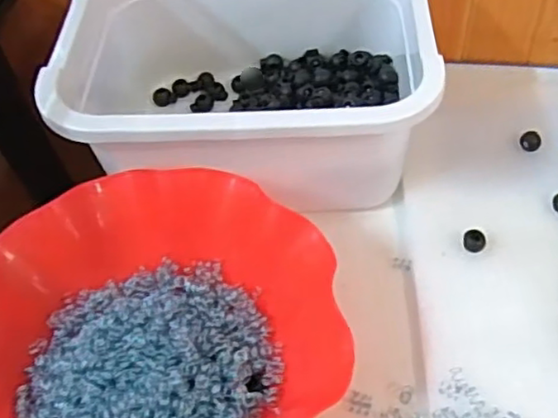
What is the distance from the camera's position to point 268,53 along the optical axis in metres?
0.56

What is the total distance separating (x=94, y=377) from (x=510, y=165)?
320 millimetres

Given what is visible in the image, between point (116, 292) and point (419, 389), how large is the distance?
20.4cm

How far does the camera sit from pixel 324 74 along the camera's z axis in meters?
0.51

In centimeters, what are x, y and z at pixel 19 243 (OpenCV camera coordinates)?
(-16.3, 2.0, 43.0)

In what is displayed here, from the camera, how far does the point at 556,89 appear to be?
0.53 meters

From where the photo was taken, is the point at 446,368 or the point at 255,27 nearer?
the point at 446,368

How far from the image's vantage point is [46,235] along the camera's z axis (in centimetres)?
43.9

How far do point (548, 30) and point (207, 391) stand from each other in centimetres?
39.8

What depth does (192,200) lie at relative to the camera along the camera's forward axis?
44.3 centimetres

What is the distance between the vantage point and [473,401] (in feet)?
1.26

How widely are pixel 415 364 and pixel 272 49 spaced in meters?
0.29

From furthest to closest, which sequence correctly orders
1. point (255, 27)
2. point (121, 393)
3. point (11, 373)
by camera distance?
1. point (255, 27)
2. point (11, 373)
3. point (121, 393)

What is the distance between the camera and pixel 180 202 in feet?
1.47

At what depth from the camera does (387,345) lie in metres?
0.42

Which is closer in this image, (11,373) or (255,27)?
(11,373)

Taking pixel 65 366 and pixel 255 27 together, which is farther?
pixel 255 27

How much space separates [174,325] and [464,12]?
341 millimetres

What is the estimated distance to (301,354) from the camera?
397 millimetres

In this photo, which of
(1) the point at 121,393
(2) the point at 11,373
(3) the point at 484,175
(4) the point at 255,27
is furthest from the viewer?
(4) the point at 255,27

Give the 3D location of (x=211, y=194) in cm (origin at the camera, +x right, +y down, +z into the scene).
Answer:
(-4.4, -1.1, 43.8)

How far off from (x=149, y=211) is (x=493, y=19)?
1.052ft

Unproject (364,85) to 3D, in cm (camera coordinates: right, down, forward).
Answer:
(6.9, -10.0, 51.4)
